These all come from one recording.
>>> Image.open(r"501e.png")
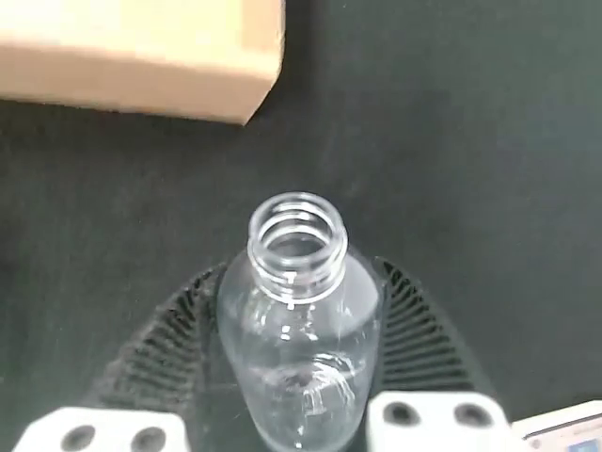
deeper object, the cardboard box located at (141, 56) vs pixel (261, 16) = Pixel (261, 16).
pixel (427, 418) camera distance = 7.8 centimeters.
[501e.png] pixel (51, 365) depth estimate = 16.4 centimeters.
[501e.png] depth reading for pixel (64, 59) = 13.8 centimeters.
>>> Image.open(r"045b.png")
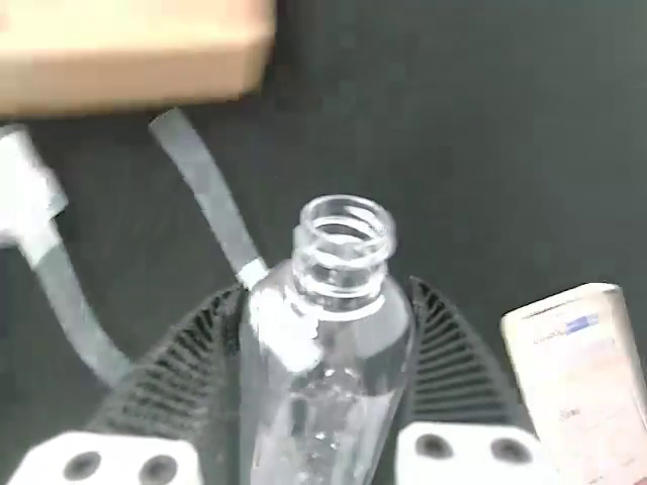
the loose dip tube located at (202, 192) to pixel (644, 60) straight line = 31.0 centimeters.
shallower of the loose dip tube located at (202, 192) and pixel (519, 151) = The loose dip tube located at (202, 192).
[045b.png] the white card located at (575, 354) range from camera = 26.7 centimeters.
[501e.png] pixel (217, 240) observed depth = 18.7 centimeters.
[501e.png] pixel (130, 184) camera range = 17.8 centimeters.
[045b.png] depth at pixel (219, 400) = 9.4 centimeters.
